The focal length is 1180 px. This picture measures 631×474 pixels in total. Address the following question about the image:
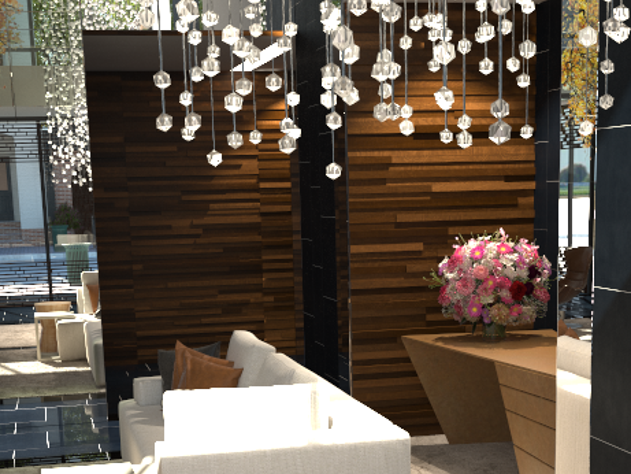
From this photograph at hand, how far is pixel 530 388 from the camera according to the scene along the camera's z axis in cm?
603

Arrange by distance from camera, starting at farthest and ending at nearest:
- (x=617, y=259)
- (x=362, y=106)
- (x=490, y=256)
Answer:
(x=362, y=106), (x=490, y=256), (x=617, y=259)

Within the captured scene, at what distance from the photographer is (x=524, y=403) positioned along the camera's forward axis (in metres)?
6.09

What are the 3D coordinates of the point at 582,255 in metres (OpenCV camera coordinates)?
(0.99, 0.07, 4.42)

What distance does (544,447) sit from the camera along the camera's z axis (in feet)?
19.4

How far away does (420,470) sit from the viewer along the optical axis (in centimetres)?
692

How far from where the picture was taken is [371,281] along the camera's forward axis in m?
7.77

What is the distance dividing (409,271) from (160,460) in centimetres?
355

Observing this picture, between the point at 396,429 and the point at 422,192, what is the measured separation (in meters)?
3.19

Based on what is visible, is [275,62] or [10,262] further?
[275,62]

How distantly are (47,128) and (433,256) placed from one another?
291 centimetres

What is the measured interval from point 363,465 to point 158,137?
7412mm

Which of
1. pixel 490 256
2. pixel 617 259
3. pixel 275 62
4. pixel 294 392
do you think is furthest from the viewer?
pixel 275 62

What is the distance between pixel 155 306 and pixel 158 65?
2.29m

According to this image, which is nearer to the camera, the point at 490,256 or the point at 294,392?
the point at 294,392

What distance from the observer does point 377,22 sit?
7.74 m

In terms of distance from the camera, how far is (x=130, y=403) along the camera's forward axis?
7.14 m

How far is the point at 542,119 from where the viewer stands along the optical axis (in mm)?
7884

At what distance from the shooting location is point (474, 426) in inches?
300

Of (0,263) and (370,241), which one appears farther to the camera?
(0,263)

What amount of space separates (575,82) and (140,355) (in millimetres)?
7937

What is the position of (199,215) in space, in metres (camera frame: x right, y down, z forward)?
(-1.14, -0.19, 11.83)

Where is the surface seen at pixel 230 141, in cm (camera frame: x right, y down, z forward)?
(-22, -24, 319)
